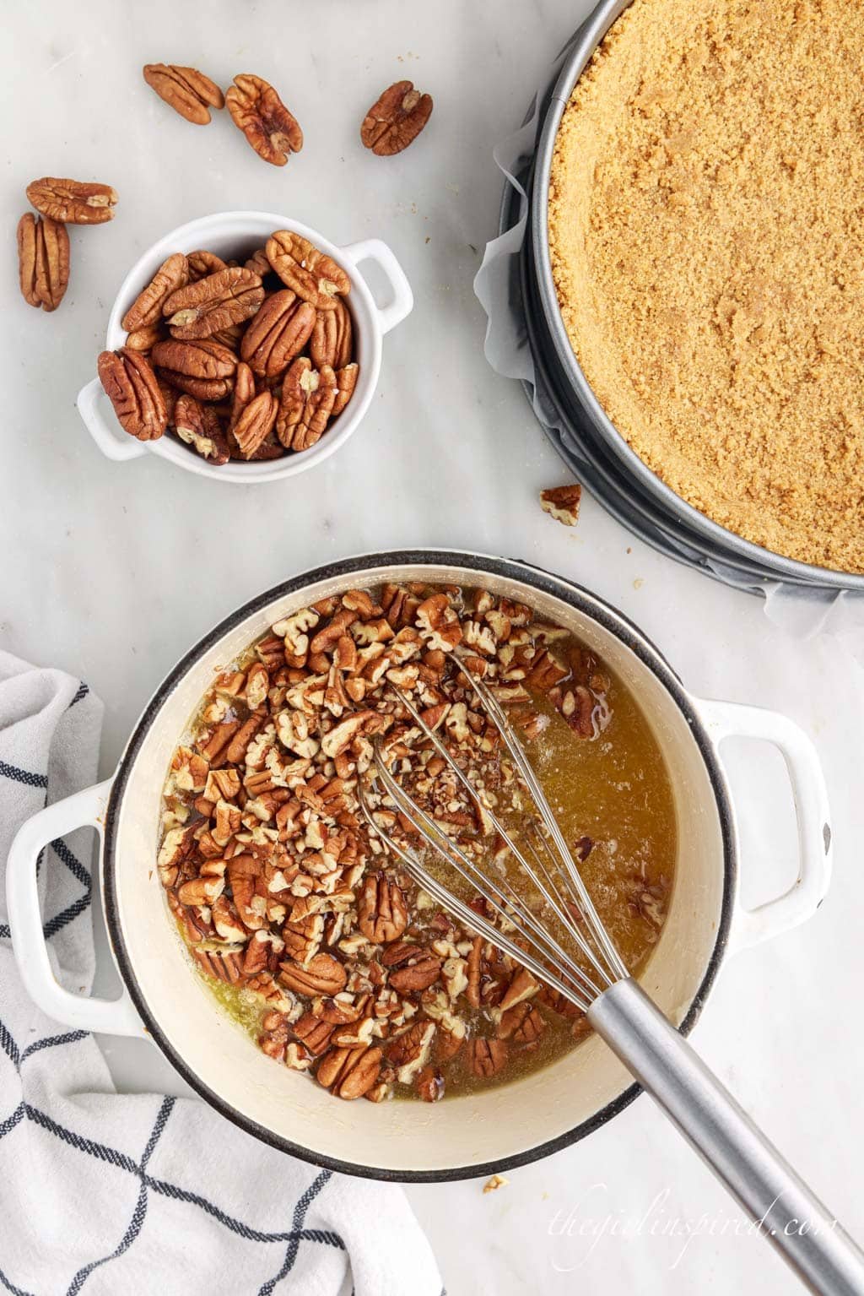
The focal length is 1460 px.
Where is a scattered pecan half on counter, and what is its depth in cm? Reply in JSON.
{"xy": [263, 118], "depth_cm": 51.9}
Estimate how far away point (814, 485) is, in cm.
49.8
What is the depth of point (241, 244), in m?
0.499
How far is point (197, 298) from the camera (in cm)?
48.2
